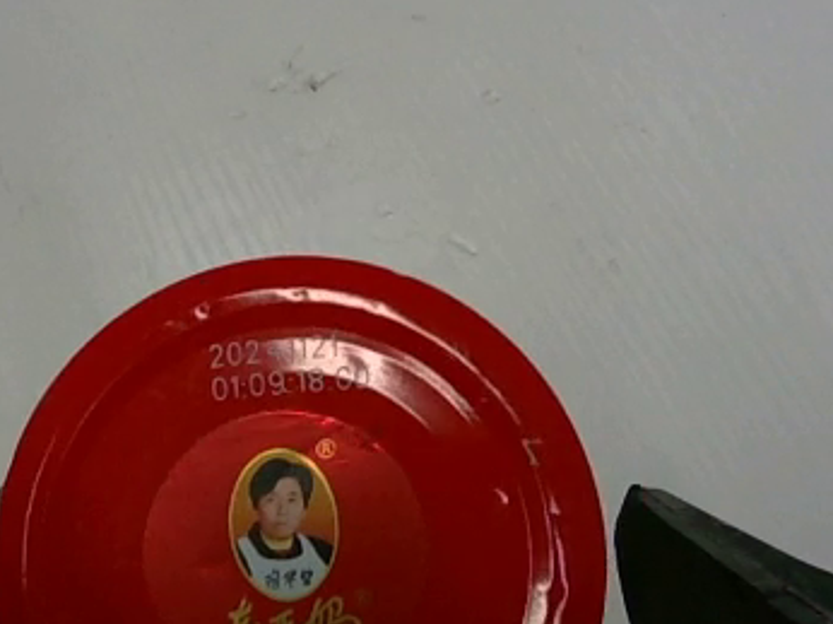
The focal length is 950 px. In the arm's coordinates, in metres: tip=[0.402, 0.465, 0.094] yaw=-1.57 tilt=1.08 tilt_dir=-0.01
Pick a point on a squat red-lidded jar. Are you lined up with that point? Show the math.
Squat red-lidded jar: pixel (299, 564)
Spot straight below the gripper: (326, 505)
Offset right in the picture ≈ -0.002 m
Offset up in the picture ≈ -0.010 m
Picture right, in the arm's axes = (cos(yaw), sin(yaw)) = (cos(-1.57), sin(-1.57)) = (0.001, -1.000)
Picture up, in the arm's axes = (-sin(yaw), cos(yaw)) = (1.000, 0.001)
Move = offset right × picture right + offset up × picture up = -0.002 × (0.001, -1.000) + (-0.010) × (1.000, 0.001) = (-0.010, 0.002) m
Target = tip + move = (0.402, 0.465) + (-0.010, 0.002) = (0.392, 0.467) m
Distance to move = √((-0.010)² + 0.002²) = 0.010 m
Lined up (within 0.02 m)? 0.010 < 0.02, so yes
